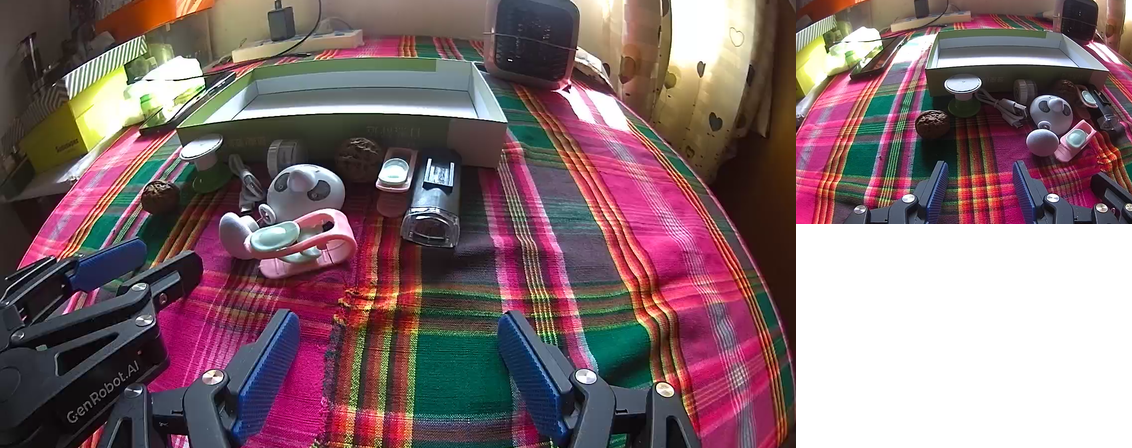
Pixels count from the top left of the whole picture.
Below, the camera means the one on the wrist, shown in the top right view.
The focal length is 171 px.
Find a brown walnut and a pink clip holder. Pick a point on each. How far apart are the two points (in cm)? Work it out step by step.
Brown walnut: at (933, 124), depth ≈ 13.1 cm
Pink clip holder: at (1075, 140), depth ≈ 11.8 cm
Offset in the image plane ≈ 11.3 cm
Depth offset = 13.1 − 11.8 = 1.3 cm
Total distance = √(offset in the image plane² + depth offset²) = √(11.3² + 1.3²) = 11.4 cm
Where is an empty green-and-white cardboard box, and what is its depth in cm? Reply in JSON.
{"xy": [1008, 71], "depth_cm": 17.0}
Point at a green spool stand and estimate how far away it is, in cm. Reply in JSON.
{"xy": [963, 97], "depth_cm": 15.6}
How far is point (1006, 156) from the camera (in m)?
0.135
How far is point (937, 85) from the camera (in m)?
0.173
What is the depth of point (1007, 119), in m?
0.158
